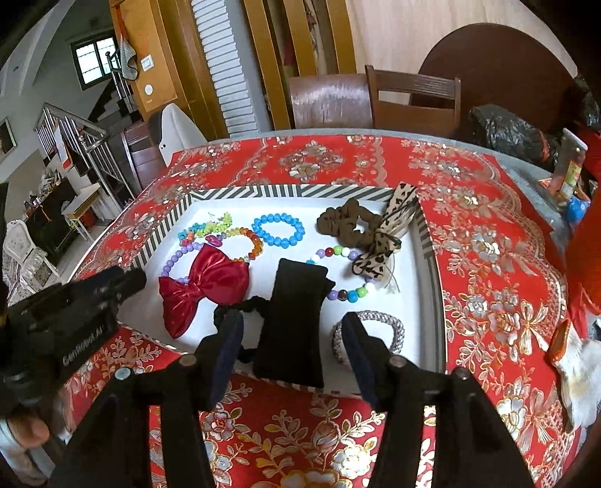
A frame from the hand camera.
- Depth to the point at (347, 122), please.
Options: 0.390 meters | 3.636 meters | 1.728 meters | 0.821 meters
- 0.821 meters
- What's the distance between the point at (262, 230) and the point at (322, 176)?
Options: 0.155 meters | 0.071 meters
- 0.155 meters
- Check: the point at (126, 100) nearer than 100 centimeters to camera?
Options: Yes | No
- No
